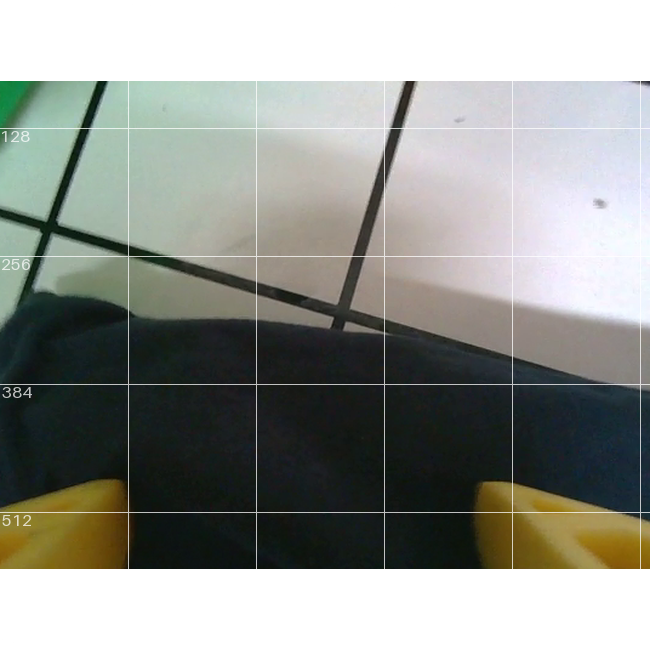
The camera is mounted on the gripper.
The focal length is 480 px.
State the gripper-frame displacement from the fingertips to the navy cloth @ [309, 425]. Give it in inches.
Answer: Right: 0.1 inches; up: 0.3 inches; forward: 0.6 inches
